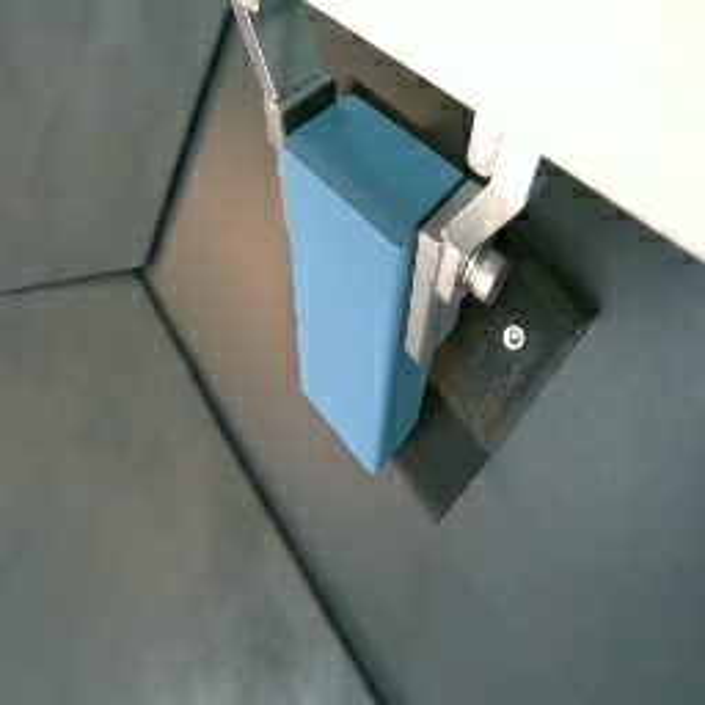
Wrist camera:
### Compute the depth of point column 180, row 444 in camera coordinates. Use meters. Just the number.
0.342

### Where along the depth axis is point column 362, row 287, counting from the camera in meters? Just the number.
0.136

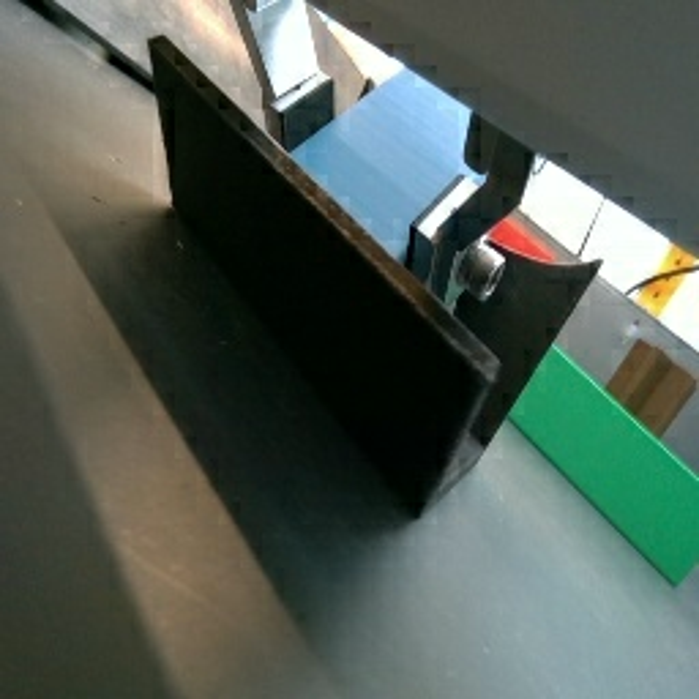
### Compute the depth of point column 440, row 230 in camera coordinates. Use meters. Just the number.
0.104

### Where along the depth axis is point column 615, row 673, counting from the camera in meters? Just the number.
0.120

